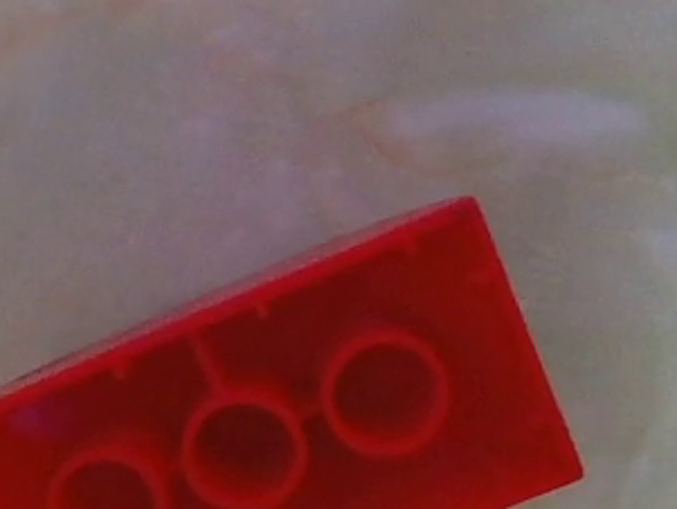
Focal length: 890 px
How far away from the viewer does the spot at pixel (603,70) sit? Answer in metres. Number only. 0.115
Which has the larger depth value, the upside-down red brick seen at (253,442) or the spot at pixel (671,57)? spot at pixel (671,57)
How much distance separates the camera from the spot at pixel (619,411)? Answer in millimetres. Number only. 118
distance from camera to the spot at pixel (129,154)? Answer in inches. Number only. 4.3
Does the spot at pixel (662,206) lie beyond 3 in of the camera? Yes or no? Yes
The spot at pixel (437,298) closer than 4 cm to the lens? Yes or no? No
